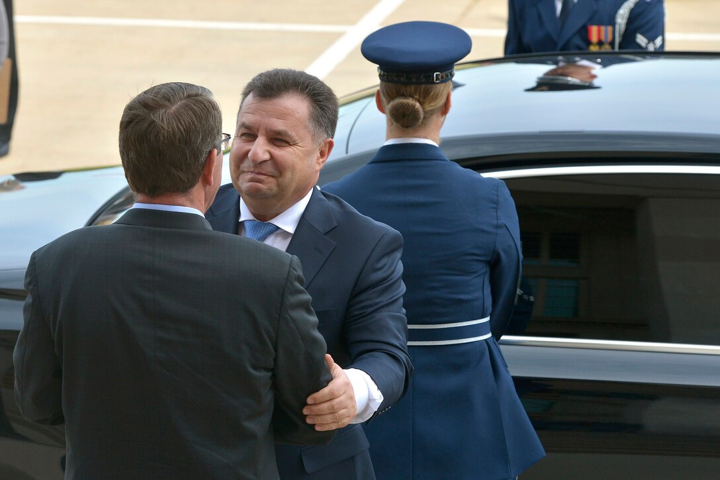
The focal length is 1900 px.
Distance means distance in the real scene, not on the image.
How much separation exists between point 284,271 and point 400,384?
73 centimetres

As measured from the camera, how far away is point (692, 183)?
203 inches

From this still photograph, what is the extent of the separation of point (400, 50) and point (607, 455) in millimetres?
1223

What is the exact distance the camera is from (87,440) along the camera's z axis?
3.43m

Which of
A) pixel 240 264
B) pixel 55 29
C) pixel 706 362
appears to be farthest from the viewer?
pixel 55 29

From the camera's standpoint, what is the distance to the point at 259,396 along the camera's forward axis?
3.39 m

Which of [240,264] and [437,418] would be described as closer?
[240,264]

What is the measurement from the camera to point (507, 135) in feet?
17.7

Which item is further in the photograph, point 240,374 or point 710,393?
point 710,393

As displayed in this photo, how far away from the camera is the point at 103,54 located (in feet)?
69.2

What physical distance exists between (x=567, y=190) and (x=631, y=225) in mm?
199

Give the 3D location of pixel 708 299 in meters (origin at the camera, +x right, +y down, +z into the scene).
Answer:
(0.95, 0.16, 5.18)

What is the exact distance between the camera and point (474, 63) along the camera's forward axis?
7.13 metres

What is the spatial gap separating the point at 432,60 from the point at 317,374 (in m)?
1.39

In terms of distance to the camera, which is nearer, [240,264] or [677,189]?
[240,264]

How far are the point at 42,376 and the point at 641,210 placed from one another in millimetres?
2177

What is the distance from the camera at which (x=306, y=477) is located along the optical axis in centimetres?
407

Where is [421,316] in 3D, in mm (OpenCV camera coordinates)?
(152, 189, 4727)

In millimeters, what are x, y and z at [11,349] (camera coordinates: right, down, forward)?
(-1013, 320, 5531)

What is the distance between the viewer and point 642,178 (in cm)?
518

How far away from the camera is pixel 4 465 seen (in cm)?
568

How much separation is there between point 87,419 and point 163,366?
205 millimetres

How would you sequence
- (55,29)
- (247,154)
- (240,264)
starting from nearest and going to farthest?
(240,264) < (247,154) < (55,29)
